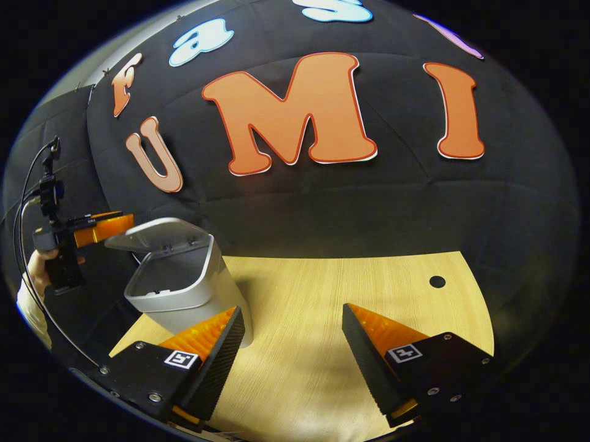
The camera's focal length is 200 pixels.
1. For the wooden table located at (351, 289) and the grey desktop bin located at (185, 301), which is farther from the camera?
wooden table
2. Next, the distance between the grey desktop bin located at (185, 301) and the wooden table located at (351, 289). I need it in metres. Leave out the unit.
0.510
3. Give me the depth of pixel (426, 108). I need it in metres. Leave out the unit.
0.326
4. So how far away from us is pixel (291, 306) in this picture (metres)? Leave out the unit.
0.577
5. Find the distance between pixel (251, 217) and the camera. I need it in metres. Leave out the unit.
0.662
6. Give the range difference of pixel (228, 214) relative to pixel (349, 325). I need it in metres. Leave out the unit.
0.542
7. In terms of depth, which comes first from the camera: pixel (292, 214) or pixel (378, 189)?
pixel (378, 189)
